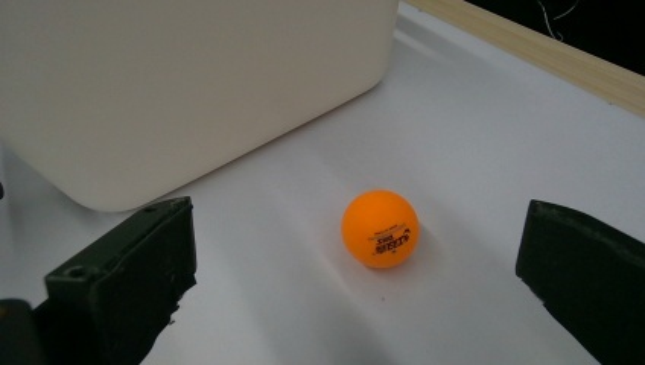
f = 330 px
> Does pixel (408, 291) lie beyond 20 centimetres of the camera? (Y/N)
N
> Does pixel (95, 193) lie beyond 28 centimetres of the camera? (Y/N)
N
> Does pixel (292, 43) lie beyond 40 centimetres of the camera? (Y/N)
N
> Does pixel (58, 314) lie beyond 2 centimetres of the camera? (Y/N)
Y
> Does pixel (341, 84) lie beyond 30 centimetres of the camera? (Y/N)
N
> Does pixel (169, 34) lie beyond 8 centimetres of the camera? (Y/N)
Y
